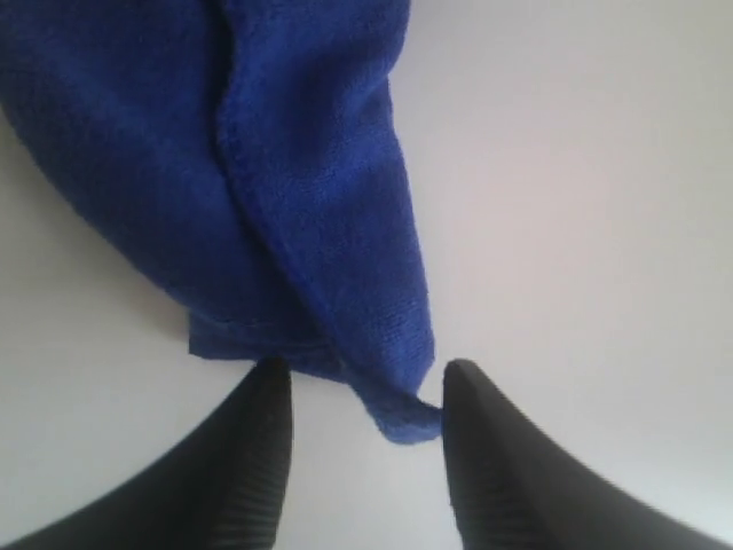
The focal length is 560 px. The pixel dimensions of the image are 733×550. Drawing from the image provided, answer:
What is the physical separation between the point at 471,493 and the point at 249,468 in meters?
0.04

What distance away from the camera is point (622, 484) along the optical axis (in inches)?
8.51

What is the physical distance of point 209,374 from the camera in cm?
15.0

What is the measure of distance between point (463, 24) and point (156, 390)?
0.15 m

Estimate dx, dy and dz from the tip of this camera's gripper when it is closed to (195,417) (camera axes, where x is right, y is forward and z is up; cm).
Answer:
(-4.6, 2.7, -1.0)

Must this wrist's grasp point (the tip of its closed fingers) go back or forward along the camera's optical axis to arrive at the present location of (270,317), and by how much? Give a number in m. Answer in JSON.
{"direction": "forward", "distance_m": 0.025}

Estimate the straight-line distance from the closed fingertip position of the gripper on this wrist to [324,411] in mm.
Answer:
47

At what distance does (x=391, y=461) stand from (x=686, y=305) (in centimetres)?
15.3

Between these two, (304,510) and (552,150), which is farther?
(552,150)

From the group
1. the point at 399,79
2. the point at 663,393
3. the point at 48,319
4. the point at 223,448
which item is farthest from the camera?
the point at 663,393

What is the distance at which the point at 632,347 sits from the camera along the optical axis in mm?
225

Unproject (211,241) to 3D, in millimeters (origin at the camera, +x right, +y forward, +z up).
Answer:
(-37, 136, 2)

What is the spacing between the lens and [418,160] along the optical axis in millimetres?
186

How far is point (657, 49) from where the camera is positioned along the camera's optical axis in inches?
9.81

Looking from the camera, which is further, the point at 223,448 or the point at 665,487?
the point at 665,487

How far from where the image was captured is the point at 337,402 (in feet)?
0.54

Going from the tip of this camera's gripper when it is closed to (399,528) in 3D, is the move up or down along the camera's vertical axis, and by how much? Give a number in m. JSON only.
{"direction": "down", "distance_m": 0.050}

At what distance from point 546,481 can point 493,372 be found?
0.398 feet

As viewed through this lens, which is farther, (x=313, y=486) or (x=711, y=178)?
(x=711, y=178)

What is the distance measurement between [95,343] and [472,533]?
96 mm

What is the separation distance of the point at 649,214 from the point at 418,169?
0.11m

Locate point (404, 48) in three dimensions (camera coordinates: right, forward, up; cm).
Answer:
(1.3, 18.7, 6.7)

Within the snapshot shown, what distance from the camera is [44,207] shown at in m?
0.14

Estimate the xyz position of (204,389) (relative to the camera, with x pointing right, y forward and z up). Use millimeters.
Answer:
(-42, 149, -36)

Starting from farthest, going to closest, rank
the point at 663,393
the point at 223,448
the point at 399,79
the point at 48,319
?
the point at 663,393
the point at 399,79
the point at 48,319
the point at 223,448

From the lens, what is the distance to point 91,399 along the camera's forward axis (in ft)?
0.45

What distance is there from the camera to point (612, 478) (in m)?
0.21
